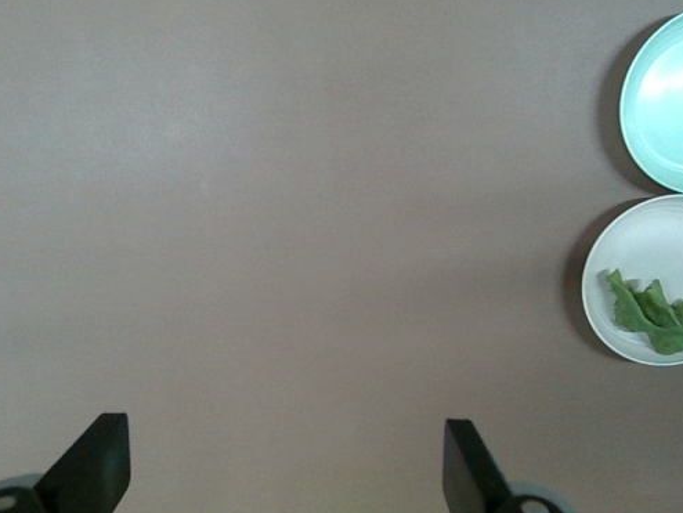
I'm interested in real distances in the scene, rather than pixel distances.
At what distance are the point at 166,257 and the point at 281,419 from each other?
9.58 inches

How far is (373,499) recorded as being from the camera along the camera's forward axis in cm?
69.0

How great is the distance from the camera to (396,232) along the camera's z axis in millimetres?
621

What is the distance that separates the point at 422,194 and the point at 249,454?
0.387 m

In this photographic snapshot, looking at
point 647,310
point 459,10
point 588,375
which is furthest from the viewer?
point 588,375

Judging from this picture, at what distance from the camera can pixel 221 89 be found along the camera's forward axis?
1.921ft

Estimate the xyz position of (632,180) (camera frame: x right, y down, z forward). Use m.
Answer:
(0.328, -0.086, 0.611)

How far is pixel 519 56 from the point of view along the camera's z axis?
0.582 metres

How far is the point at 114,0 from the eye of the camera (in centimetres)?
56.4

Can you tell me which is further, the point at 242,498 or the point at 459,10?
the point at 242,498

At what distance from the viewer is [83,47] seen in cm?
57.4

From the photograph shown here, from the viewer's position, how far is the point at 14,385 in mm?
654

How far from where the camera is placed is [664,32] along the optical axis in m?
0.560

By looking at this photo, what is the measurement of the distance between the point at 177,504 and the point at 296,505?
0.154m

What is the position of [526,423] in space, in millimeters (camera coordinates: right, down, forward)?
(226, 206, 671)

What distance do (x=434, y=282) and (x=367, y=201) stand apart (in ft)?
0.410

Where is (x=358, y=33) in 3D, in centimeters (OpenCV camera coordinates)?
(1.8, -24.2, 57.5)

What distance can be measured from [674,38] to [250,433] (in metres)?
0.655

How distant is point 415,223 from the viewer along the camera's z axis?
0.619 meters

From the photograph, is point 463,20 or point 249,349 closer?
point 463,20

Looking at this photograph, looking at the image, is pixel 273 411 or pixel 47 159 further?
pixel 273 411

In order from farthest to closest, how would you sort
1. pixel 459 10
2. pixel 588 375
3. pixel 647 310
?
pixel 588 375
pixel 647 310
pixel 459 10

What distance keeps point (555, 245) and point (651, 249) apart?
0.356 ft
